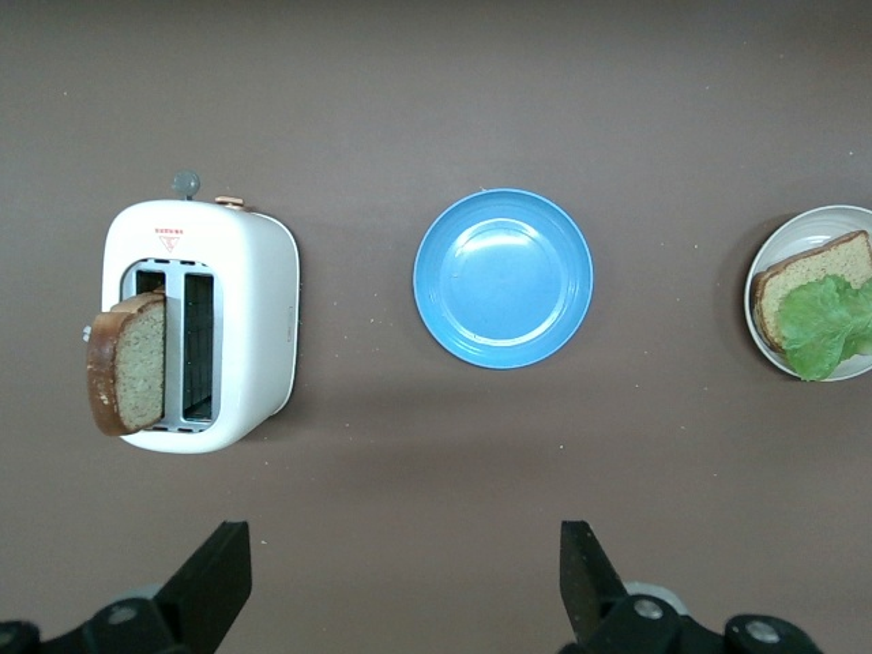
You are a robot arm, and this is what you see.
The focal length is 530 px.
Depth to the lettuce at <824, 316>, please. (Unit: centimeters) approx. 56.9 cm
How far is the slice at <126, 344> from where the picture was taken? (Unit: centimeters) approx. 39.5 cm
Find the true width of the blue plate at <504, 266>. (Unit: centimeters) approx. 19.7 cm
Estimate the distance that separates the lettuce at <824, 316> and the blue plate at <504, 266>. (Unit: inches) approx. 13.8 in
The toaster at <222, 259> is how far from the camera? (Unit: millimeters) approx. 443 mm
